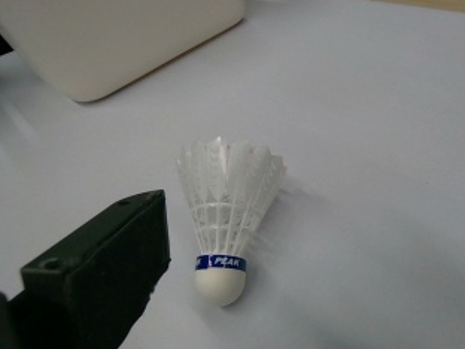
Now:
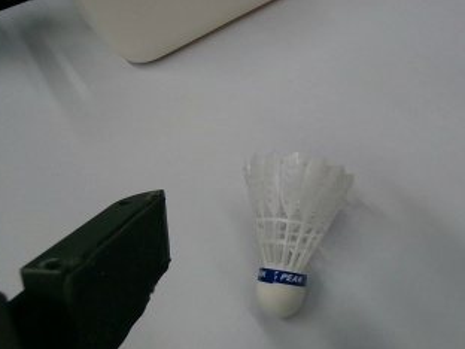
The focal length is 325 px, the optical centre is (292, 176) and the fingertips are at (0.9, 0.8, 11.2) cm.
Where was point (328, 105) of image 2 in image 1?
[266, 113]
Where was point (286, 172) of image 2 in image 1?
[211, 156]
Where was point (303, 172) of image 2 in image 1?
[227, 154]
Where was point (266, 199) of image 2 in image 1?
[195, 187]
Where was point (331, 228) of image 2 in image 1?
[270, 215]
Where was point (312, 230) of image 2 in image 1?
[244, 211]
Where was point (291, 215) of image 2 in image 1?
[220, 198]
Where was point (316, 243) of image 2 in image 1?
[253, 228]
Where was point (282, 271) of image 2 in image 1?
[217, 255]
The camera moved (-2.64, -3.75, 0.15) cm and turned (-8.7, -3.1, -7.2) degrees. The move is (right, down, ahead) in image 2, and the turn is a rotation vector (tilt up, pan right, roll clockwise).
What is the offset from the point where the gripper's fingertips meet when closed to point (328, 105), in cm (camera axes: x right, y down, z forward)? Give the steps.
In image 1: (266, 113)
Lens distortion: small
Without the rotation = (266, 113) rotated by (8.7, 3.1, 7.2) degrees = (294, 58)
Shift in y = 58 - 105 = -47 px
Pixels from centre = 58 - 176 = -118 px
Depth = (focal length * move down - pixels from centre * move ahead) / shift = (325 * (-3.75) - (-118) * 0.15) / (-47) = (-1218.75 - (-17.7)) / (-47) = -1201.05 / (-47) = 25.6 cm
Right of the camera: about 2.9 cm
Down from the camera: about -5.7 cm
Offset = (right, down, depth) - fingertips = (2.9, -5.7, 25.6) - (0.9, 0.8, 11.2) = (2.0, -6.5, 14.4) cm
Is that point where the fingertips would close? no
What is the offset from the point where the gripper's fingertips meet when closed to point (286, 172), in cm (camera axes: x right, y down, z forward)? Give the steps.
In image 1: (211, 156)
Lens distortion: small
Without the rotation = (211, 156) rotated by (8.7, 3.1, 7.2) degrees = (234, 97)
Shift in y = 97 - 172 = -75 px
Pixels from centre = 97 - 176 = -79 px
Depth = (focal length * move down - pixels from centre * move ahead) / shift = (325 * (-3.75) - (-79) * 0.15) / (-75) = (-1218.75 - (-11.85)) / (-75) = -1206.9 / (-75) = 16.1 cm
Right of the camera = (x - centre x) * depth / focal length = (286 - 292) * 16.1 / 325 = -0.3 cm
Down from the camera = (y - centre y) * depth / focal length = (172 - 176) * 16.1 / 325 = -0.2 cm
Offset = (right, down, depth) - fingertips = (-0.3, -0.2, 16.1) - (0.9, 0.8, 11.2) = (-1.2, -1.0, 4.9) cm
Is that point where the fingertips would close? no
